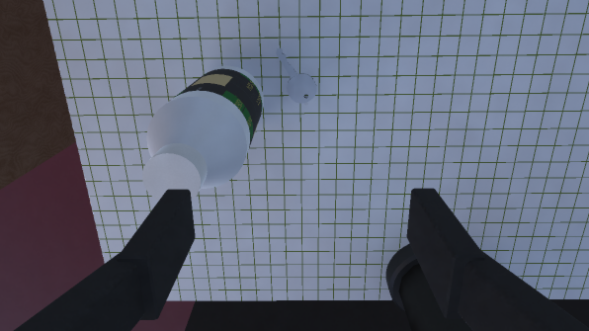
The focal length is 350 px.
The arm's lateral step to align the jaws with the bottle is 56 mm left.
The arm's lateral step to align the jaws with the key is 2 mm left.
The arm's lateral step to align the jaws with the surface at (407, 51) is 94 mm right.
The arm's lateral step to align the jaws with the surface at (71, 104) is 212 mm left.
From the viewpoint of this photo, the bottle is 198 mm away.
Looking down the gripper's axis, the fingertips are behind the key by 206 mm.
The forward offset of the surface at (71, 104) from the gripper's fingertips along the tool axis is 212 mm.
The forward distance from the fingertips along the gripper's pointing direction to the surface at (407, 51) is 209 mm.
